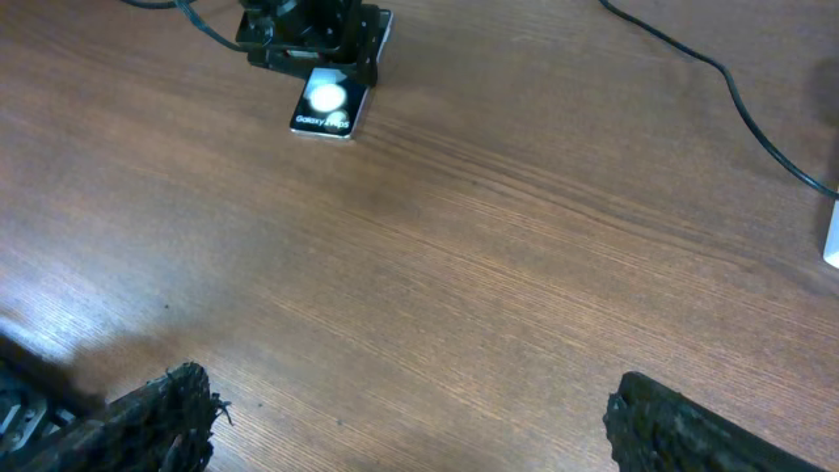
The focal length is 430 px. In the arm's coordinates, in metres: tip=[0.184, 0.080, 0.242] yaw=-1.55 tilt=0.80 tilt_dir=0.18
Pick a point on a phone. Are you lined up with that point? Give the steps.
Phone: at (331, 105)
Where the gripper would land if lowered vertically: (469, 395)
Offset right in the image ~ -0.131 m
Offset up in the image ~ 0.278 m
Image right, in the arm's axes = (cos(yaw), sin(yaw)) = (cos(-1.55), sin(-1.55)) = (0.021, -1.000)
Image up, in the arm's axes = (-sin(yaw), cos(yaw)) = (1.000, 0.021)
Move = offset right * image right + offset up * image up = -0.131 * (0.021, -1.000) + 0.278 * (1.000, 0.021) = (0.275, 0.137) m
Target = tip + move = (0.184, 0.080) + (0.275, 0.137) = (0.459, 0.217) m
Distance to move = sqrt(0.275**2 + 0.137**2) = 0.307 m
Lined up (within 0.02 m)? 0.307 >= 0.02, so no
